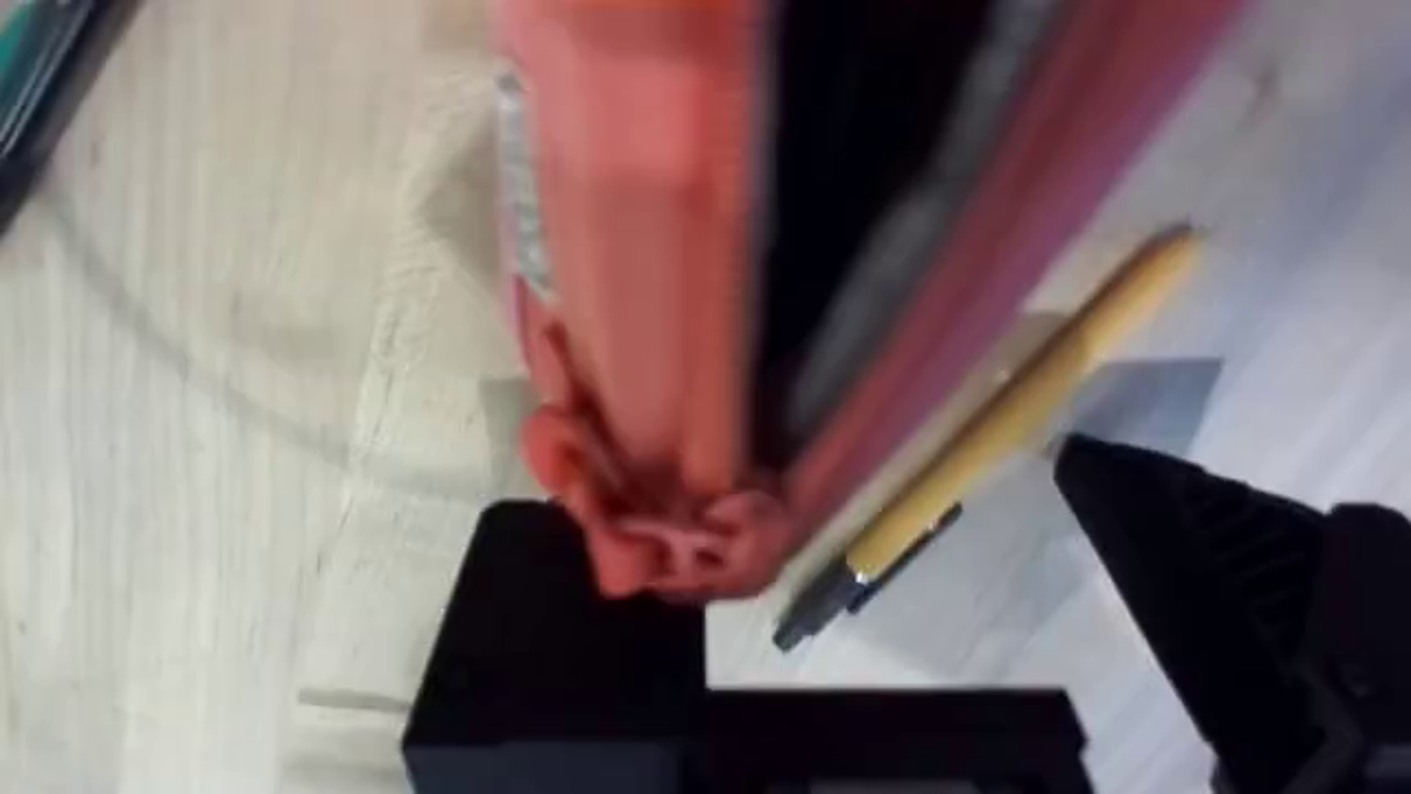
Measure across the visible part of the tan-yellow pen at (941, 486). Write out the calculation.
Real size ≈ 14.7 cm
Edges: (780, 648), (1193, 235)
Apparent size = √((1193 − 780)² + (648 − 235)²) = 584 px
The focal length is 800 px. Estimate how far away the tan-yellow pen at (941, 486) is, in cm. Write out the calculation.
Depth = focal length × real size / apparent size = 800 × 14.7 / 584 = 20.1 cm
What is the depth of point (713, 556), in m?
0.102
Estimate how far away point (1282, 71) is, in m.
0.169
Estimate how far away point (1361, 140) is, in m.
0.177
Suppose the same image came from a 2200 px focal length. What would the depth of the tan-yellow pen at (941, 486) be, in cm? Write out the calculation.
Depth = focal length × real size / apparent size = 2200 × 14.7 / 584 = 55.4 cm
